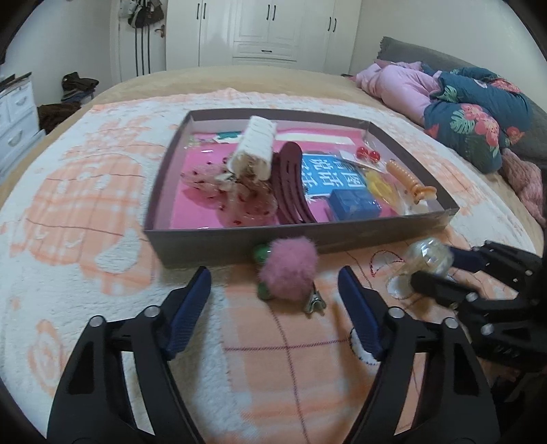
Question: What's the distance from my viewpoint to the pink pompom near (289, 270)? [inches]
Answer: It's 4.3 inches away.

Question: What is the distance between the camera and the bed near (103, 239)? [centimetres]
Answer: Close to 13.4 centimetres.

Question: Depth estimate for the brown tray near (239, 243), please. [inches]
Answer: Close to 5.0 inches.

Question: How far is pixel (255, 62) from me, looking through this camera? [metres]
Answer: It's roughly 2.013 metres from the lens.

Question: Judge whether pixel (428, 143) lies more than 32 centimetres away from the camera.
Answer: yep

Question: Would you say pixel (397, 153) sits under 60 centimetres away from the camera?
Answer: yep

